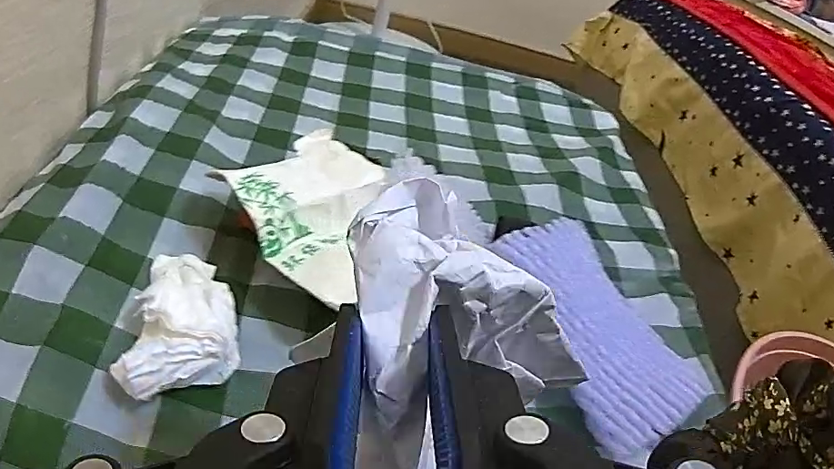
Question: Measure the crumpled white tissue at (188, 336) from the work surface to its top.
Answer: 0.023 m

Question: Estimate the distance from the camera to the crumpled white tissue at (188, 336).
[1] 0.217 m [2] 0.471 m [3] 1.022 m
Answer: [1]

